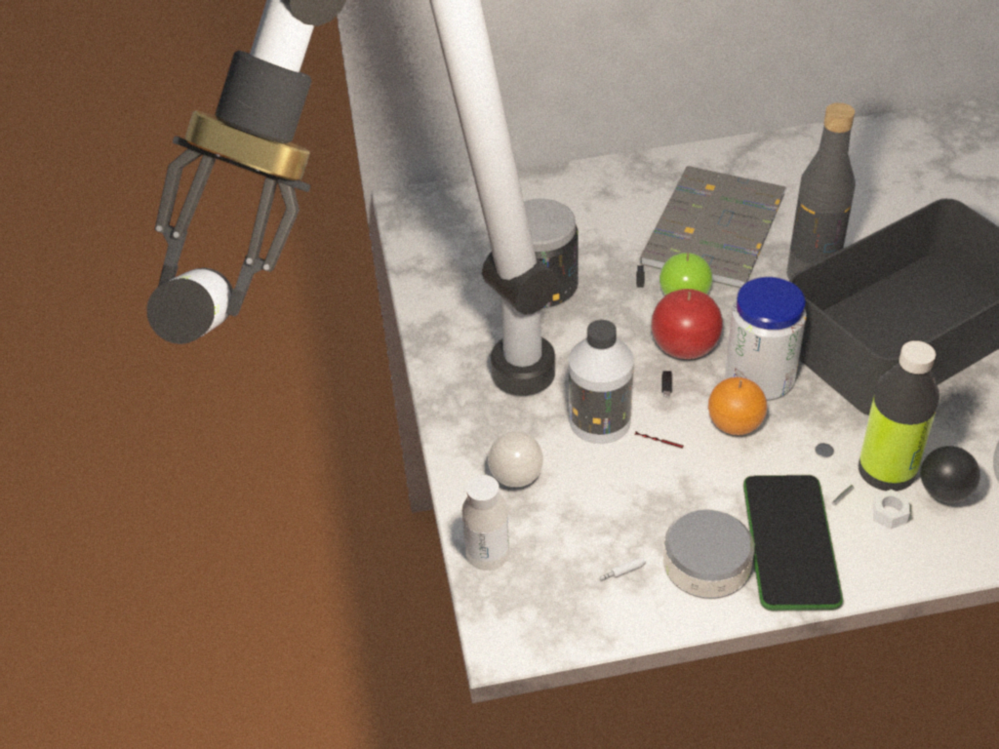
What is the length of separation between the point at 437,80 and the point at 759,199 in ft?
1.400

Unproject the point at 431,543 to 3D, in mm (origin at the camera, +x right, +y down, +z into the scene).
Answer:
(-111, 278, 2134)

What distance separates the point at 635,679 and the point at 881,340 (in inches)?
28.70

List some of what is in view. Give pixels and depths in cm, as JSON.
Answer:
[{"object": "can", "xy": [708, 553], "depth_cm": 122.7}, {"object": "bin", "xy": [903, 299], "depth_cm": 150.1}]

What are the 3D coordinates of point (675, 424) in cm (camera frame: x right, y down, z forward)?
(18.8, 5.4, 138.7)

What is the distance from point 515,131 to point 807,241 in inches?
16.30

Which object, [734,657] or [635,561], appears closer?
[635,561]

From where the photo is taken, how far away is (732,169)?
1.689 meters

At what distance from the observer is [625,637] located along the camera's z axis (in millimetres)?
1208

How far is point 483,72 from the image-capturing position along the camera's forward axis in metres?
1.117

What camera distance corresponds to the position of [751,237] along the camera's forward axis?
5.164 feet

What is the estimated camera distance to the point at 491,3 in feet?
5.026

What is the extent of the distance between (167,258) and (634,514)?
52.6cm

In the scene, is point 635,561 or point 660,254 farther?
point 660,254

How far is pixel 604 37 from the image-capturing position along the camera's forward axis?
5.231ft

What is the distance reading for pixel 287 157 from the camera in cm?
105.2

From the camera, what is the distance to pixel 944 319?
4.843ft

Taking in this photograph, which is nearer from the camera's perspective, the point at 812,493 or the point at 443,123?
the point at 812,493
